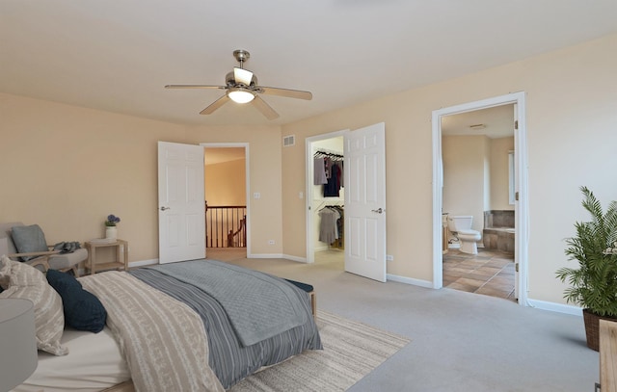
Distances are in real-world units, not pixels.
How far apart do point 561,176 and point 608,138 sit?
1.49ft

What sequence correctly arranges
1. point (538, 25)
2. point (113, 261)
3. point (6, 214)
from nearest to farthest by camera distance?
1. point (538, 25)
2. point (6, 214)
3. point (113, 261)

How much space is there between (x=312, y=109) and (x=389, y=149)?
4.48 feet

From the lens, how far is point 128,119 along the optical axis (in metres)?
5.00

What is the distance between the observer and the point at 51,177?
14.1ft

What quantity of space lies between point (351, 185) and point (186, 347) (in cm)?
343

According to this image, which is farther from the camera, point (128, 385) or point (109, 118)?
point (109, 118)

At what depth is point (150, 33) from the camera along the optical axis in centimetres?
254

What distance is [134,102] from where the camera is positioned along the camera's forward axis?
14.2 feet

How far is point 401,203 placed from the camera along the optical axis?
13.4ft

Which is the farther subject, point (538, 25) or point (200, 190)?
point (200, 190)

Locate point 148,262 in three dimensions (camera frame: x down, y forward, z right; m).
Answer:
(1.12, 5.23, -2.68)

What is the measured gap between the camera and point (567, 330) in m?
2.54

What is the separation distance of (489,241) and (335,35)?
19.3 ft

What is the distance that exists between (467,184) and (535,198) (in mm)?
4019

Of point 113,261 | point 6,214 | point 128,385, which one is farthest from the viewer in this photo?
point 113,261

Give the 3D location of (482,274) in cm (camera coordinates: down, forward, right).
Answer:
(111, 436, 244)

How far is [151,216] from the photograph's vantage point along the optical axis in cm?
528

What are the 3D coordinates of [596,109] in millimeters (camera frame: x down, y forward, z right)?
(-773, 2771, 2563)

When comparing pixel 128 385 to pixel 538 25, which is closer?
pixel 128 385

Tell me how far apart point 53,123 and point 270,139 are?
3.18 metres

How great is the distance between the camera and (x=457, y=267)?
4875mm

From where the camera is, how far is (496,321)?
276 cm
